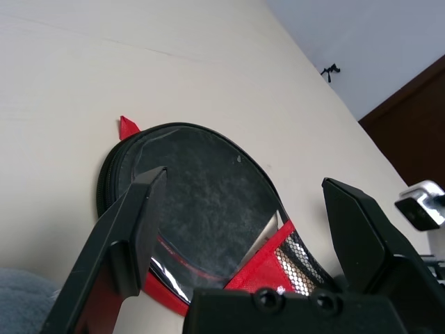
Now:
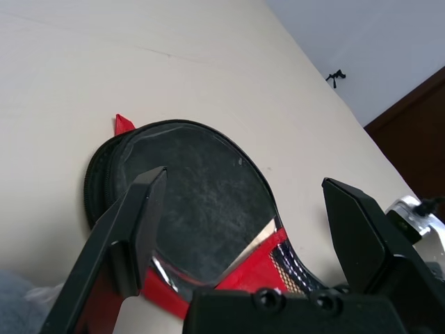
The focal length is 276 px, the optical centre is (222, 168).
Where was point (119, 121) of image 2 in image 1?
[124, 123]
